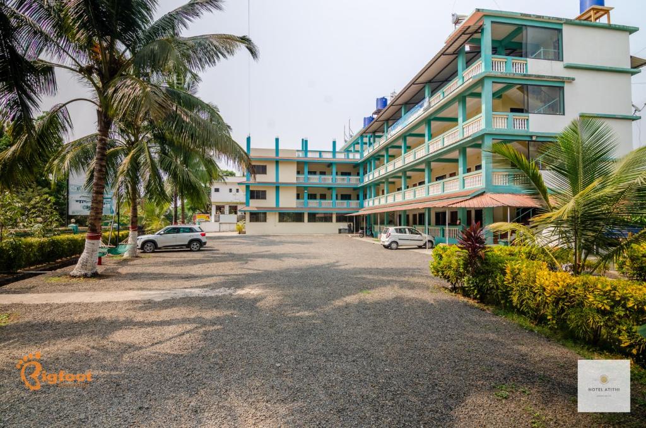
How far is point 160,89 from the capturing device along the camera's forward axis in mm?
8469

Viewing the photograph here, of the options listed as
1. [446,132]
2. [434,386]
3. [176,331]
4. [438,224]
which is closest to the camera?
[434,386]

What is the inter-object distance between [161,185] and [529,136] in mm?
17055

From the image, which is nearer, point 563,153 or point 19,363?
point 19,363

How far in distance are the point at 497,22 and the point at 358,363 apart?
18.8 meters

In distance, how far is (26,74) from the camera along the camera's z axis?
590 centimetres

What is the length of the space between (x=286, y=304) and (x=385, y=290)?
8.56 feet

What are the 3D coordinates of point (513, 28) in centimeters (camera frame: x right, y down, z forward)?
(977, -954, 1658)

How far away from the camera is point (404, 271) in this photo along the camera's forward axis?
423 inches

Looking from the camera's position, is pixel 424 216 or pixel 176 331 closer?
pixel 176 331

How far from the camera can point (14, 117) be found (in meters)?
6.23

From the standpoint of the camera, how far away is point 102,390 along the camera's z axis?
3.17 metres

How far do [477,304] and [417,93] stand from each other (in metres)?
20.9

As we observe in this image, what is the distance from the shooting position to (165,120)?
361 inches

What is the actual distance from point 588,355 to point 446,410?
2572mm

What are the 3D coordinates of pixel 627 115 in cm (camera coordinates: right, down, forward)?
(1602, -516, 1698)

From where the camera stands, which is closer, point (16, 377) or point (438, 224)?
point (16, 377)

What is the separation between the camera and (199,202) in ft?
48.6

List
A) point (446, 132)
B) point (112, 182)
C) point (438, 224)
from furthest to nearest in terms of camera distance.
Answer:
point (438, 224)
point (446, 132)
point (112, 182)

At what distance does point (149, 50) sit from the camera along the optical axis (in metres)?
8.09

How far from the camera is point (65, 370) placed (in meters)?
3.60

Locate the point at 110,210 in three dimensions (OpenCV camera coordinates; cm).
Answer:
(-1025, -17, 1558)

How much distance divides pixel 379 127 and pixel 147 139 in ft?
79.3
